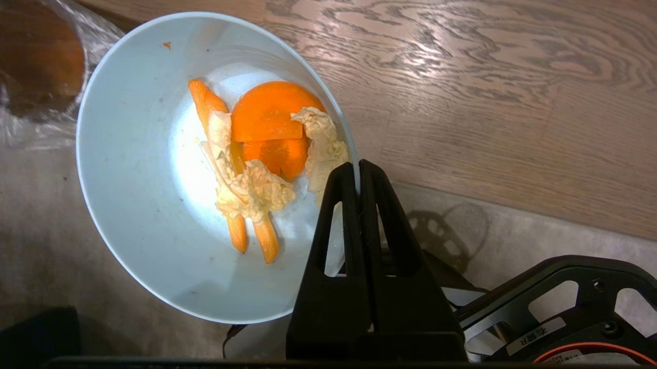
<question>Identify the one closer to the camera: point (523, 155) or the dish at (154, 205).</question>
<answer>The closer one is the dish at (154, 205).</answer>
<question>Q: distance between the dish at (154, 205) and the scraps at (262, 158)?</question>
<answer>About 5.9 centimetres, straight-line.</answer>
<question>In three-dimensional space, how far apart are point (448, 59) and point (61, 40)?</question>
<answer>It comes to 67.0 centimetres.</answer>
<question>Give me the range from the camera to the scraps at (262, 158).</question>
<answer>The camera is 14.9 centimetres from the scraps at (262, 158).</answer>
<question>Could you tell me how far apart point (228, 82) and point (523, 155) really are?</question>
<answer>approx 65.7 centimetres</answer>
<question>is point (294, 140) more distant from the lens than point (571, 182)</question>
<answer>Nope.</answer>
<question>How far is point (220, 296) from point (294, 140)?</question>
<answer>It's about 7.9 centimetres.</answer>
